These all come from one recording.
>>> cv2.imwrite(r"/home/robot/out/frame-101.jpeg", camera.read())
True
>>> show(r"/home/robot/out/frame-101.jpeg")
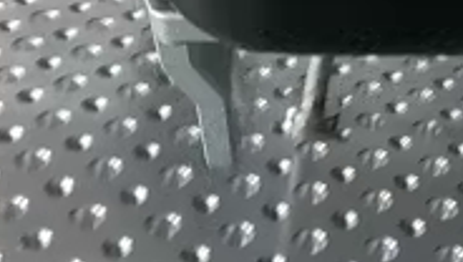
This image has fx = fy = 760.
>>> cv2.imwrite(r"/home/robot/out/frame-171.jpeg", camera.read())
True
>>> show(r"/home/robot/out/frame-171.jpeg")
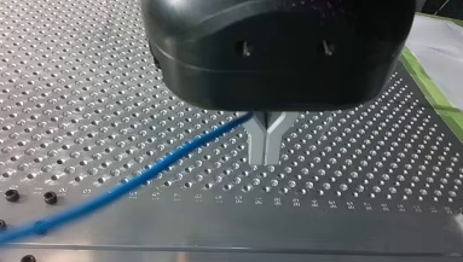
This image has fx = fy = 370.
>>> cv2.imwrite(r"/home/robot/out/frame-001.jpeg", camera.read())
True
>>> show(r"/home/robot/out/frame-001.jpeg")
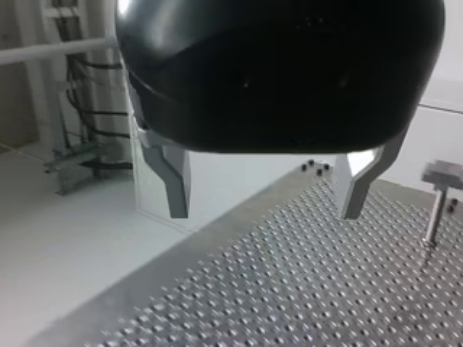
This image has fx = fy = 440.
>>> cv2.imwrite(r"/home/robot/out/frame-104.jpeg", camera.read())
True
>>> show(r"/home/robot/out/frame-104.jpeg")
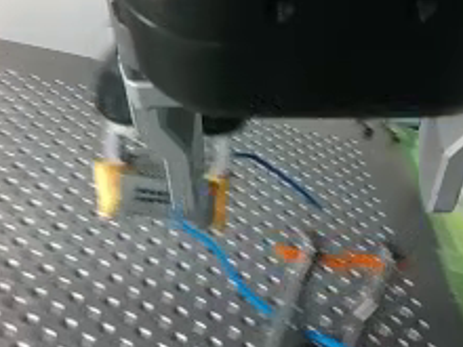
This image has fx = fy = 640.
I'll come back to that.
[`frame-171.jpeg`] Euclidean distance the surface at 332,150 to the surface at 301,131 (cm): 4.6
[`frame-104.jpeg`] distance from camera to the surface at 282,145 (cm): 58.0
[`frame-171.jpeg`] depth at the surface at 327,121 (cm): 48.9
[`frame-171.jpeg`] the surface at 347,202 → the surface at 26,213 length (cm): 30.1
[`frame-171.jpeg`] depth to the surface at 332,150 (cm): 44.4
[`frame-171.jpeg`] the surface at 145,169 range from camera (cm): 36.5
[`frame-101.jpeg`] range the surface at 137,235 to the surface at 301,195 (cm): 4.9
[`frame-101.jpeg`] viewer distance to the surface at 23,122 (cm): 24.0
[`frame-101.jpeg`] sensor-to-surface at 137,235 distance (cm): 20.6
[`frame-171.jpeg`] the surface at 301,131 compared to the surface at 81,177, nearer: surface at 81,177
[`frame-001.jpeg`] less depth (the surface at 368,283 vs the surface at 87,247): surface at 368,283
